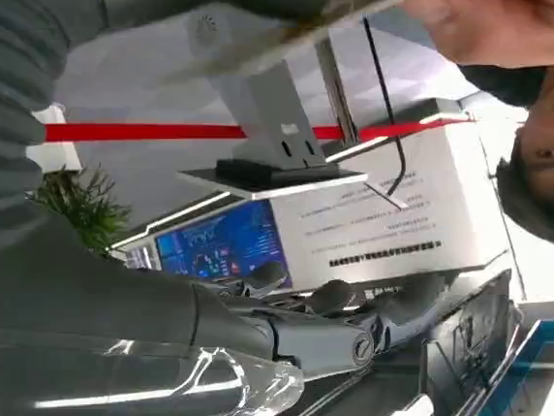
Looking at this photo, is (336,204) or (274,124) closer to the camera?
(274,124)

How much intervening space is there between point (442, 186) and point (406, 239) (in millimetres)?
842

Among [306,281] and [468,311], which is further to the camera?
[306,281]

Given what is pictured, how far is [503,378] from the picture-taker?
318.4 cm

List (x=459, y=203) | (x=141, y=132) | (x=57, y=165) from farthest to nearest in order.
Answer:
(x=459, y=203) > (x=57, y=165) > (x=141, y=132)

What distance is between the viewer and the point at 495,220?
512.8 centimetres

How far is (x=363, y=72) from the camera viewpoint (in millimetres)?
3475

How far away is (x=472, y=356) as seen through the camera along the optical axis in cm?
285.1

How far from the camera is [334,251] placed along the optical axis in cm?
608.3

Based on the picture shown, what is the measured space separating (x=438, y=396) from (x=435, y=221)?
10.055 feet

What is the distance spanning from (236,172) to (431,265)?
4684mm

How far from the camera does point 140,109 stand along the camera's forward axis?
10.510 feet

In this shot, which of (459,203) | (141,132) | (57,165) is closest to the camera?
(141,132)

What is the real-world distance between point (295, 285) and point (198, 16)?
18.317 feet

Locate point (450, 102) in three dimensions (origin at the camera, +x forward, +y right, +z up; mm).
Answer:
(5261, 2281, 1386)

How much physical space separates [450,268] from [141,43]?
437.9 cm

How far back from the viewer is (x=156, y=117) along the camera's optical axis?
3.470m

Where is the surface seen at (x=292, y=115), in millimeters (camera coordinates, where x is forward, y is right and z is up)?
(1236, 47, 272)

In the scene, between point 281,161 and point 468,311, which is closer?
point 281,161

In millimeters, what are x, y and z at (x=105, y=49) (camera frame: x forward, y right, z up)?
(2256, -884, 821)

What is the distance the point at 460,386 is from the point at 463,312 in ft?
1.623

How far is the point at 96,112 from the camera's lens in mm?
3081

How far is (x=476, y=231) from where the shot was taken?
4.891 metres
